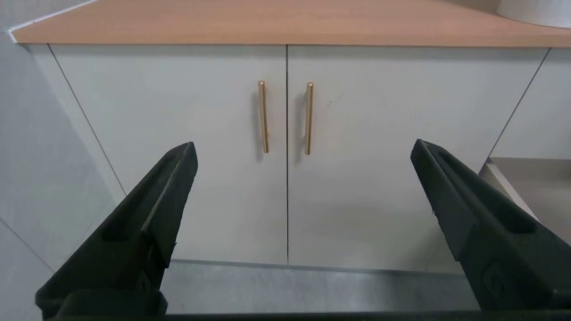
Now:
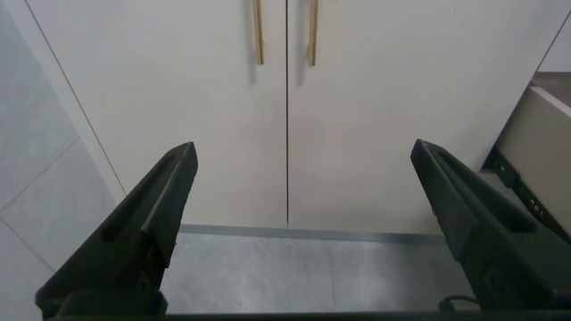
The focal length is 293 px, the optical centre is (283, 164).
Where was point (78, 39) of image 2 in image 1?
[117, 130]
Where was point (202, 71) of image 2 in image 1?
[217, 152]
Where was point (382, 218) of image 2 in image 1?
[370, 257]
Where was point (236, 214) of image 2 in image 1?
[243, 253]
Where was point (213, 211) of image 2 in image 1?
[223, 251]
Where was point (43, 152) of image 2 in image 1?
[86, 216]
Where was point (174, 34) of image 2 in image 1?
[195, 127]
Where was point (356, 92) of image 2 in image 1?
[344, 168]
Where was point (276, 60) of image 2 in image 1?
[278, 145]
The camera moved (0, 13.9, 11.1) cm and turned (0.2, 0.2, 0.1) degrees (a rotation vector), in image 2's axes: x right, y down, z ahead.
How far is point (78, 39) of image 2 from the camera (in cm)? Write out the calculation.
Same point in image 1: (117, 130)
Lens distortion: small
With the camera's turn undone = (117, 130) rotated by (-0.2, -0.2, -0.1) degrees = (116, 131)
Parallax in y = 131 - 39 = 92 px
Pixels from centre = 131 - 164 = -33 px
Depth = (focal length * move down - pixels from centre * move ahead) / parallax = (293 * 13.9 - (-33) * 11.1) / 92 = (4072.7 - (-366.3)) / 92 = 4439 / 92 = 48.2 cm
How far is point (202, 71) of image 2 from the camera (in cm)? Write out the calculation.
Same point in image 1: (217, 152)
Lens distortion: small
With the camera's turn undone = (217, 152) rotated by (-0.2, -0.2, -0.1) degrees = (216, 153)
Parallax in y = 153 - 71 = 82 px
Pixels from centre = 153 - 164 = -11 px
Depth = (focal length * move down - pixels from centre * move ahead) / parallax = (293 * 13.9 - (-11) * 11.1) / 82 = (4072.7 - (-122.1)) / 82 = 4194.8 / 82 = 51.2 cm
